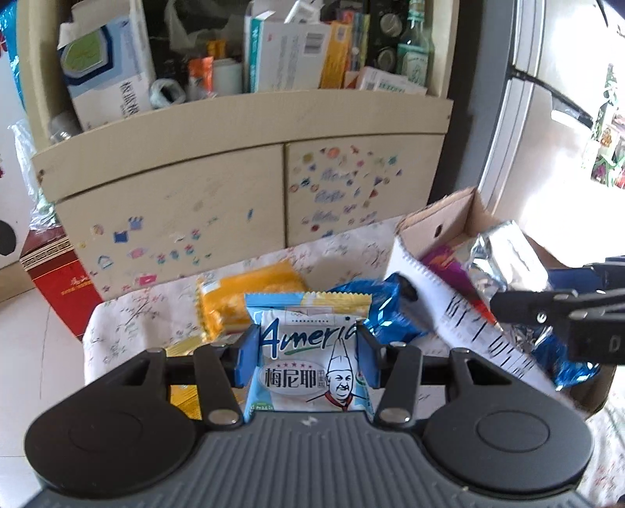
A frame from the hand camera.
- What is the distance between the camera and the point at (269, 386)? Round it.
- 5 inches.
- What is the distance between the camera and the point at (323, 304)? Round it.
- 6 inches.
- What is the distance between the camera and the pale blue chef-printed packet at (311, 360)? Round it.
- 5 inches.
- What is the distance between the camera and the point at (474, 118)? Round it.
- 16 inches.
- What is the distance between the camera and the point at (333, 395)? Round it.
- 5 inches.
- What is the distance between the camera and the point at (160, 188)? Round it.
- 11 inches.
